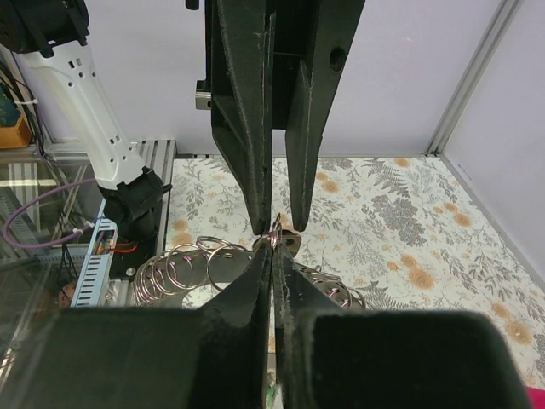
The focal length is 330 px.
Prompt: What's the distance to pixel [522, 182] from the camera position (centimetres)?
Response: 70.0

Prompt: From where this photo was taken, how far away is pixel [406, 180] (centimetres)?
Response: 82.4

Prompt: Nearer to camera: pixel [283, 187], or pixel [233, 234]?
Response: pixel [233, 234]

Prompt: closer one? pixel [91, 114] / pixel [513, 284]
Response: pixel [91, 114]

